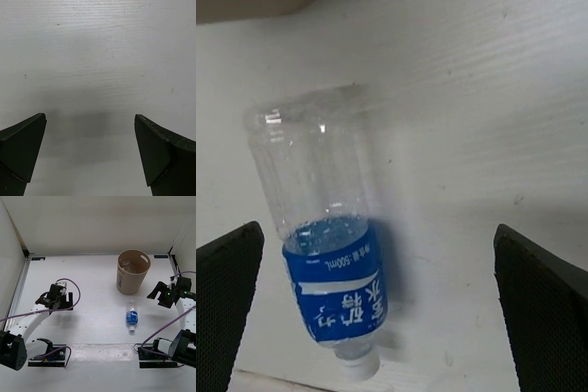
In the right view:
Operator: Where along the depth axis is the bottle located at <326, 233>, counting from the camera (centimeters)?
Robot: Approximately 27.7 cm.
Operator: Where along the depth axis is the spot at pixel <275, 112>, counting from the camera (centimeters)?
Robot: Approximately 31.6 cm.
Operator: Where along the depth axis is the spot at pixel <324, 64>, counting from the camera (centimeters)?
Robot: Approximately 27.8 cm.
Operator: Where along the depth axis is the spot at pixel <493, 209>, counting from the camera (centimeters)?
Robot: Approximately 25.5 cm.
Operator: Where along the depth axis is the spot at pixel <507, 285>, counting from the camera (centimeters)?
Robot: Approximately 13.0 cm.
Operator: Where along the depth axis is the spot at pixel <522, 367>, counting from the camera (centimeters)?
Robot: Approximately 11.6 cm.
